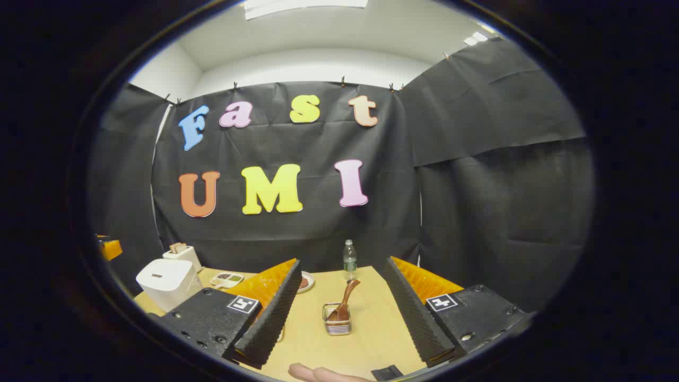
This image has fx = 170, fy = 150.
Question: The surface at <432, 119> and the surface at <343, 103>: which of them is farther from the lens?
Answer: surface at <343, 103>

Question: how far away is the surface at <382, 144> from the camera in this shot
I need it in millimetres.
Answer: 1019

Question: Please determine how far apart the surface at <413, 114> and the surface at <382, 144> are. I need it in millimetres.
Answer: 362

Question: What's the depth to the surface at <413, 114>, in millimetres?
Answer: 991

Question: How far from the camera would you say the surface at <327, 132> is, in millimetres?
Answer: 983

Question: Could you estimate how far the surface at <351, 196> is from the camera, in millimetres?
Answer: 967

Question: How far off is the surface at <242, 87> from whoever took this picture, in millimetres?
Answer: 833

Question: Please determine how far apart the surface at <327, 132> and the surface at <343, 103> are. I need it in millimetres.
Answer: 292

